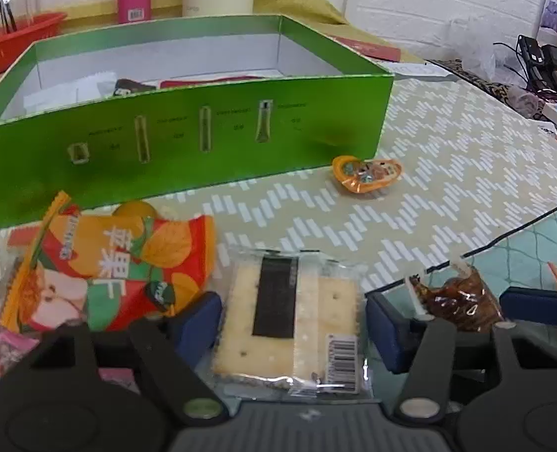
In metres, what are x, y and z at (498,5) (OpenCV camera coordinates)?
(0.676, -0.694, 0.857)

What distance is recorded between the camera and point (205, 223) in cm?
18.6

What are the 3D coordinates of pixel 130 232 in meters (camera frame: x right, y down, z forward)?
(-0.072, 0.004, 0.170)

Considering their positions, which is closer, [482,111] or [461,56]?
[482,111]

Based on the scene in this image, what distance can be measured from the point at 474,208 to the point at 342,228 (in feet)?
0.343

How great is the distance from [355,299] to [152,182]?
0.454 ft

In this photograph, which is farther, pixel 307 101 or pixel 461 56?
pixel 461 56

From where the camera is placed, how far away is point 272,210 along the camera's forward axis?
8.67 inches

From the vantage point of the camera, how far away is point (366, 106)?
0.770 ft

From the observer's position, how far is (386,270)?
190 mm

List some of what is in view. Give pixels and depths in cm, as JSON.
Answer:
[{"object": "cracker packet", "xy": [289, 318], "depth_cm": 14.0}, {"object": "green box", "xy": [182, 129], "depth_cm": 19.8}, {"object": "small orange jelly cup", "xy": [366, 173], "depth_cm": 23.3}, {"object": "counter", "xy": [475, 159], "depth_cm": 28.9}, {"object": "orange fruit-snack bag", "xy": [118, 273], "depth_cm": 15.0}]

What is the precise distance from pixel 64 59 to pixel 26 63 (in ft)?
0.170

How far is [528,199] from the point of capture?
25.4 cm

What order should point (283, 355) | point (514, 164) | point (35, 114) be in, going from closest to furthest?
point (283, 355), point (35, 114), point (514, 164)

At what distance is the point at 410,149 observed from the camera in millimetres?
287

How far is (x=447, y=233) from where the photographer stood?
215 mm

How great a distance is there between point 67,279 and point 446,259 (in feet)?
0.644

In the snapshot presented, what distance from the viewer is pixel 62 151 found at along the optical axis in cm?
17.6
